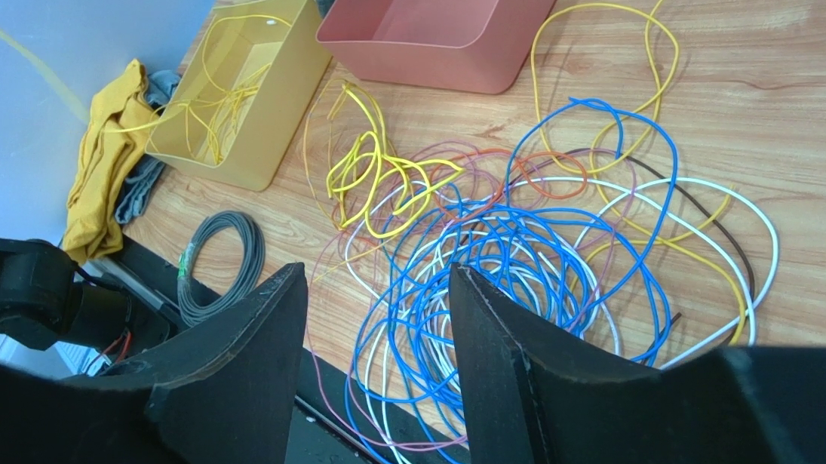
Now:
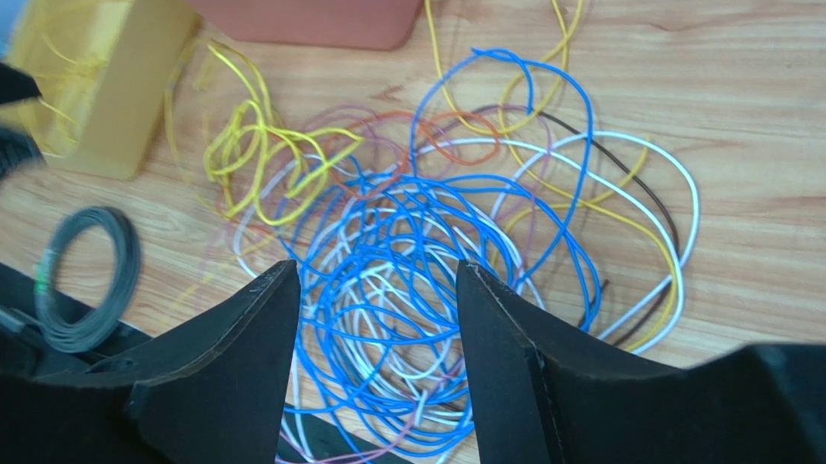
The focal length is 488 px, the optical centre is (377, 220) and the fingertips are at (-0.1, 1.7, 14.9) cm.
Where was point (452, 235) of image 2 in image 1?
[537, 260]
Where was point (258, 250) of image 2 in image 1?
[363, 259]
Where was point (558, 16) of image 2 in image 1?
[654, 72]
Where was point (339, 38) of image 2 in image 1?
[450, 83]
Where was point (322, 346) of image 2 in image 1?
[412, 346]
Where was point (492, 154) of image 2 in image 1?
[580, 191]
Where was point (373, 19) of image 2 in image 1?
[482, 69]
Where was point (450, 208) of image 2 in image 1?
[537, 236]
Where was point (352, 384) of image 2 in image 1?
[434, 381]
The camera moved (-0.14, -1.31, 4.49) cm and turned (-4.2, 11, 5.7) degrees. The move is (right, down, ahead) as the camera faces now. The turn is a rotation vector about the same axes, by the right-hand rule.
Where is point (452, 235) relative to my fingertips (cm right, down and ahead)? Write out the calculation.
In image 1: (537, 260)
Lens distortion: small
Without the rotation = (537, 260) rotated by (4.2, -11, -5.7) degrees = (439, 212)
Shift in y = 212 - 235 = -23 px
Pixels from centre = 212 - 220 = -8 px
Depth = (focal length * move down - pixels from centre * move ahead) / shift = (488 * (-1.31) - (-8) * 4.49) / (-23) = (-639.28 - (-35.92)) / (-23) = -603.36 / (-23) = 26.2 cm
Right of the camera = (x - centre x) * depth / focal length = (452 - 377) * 26.2 / 488 = 4.0 cm
Down from the camera = (y - centre y) * depth / focal length = (235 - 220) * 26.2 / 488 = 0.8 cm
Offset = (right, down, depth) - fingertips = (4.0, 0.8, 26.2) - (-0.1, 1.7, 14.9) = (4.1, -0.9, 11.3) cm
Between the fingers? no
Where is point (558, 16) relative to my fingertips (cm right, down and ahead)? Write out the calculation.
In image 1: (654, 72)
Lens distortion: small
Without the rotation = (654, 72) rotated by (4.2, -11, -5.7) degrees = (530, 25)
Shift in x = 530 - 558 = -28 px
Pixels from centre = 530 - 377 = 153 px
Depth = (focal length * move right - pixels from centre * move ahead) / shift = (488 * (-0.14) - 153 * 4.49) / (-28) = (-68.32 - 686.97) / (-28) = -755.29 / (-28) = 27.0 cm
Right of the camera = (x - centre x) * depth / focal length = (558 - 377) * 27.0 / 488 = 10.0 cm
Down from the camera = (y - centre y) * depth / focal length = (16 - 220) * 27.0 / 488 = -11.3 cm
Offset = (right, down, depth) - fingertips = (10.0, -11.3, 27.0) - (-0.1, 1.7, 14.9) = (10.1, -13.0, 12.1) cm
Between the fingers? no
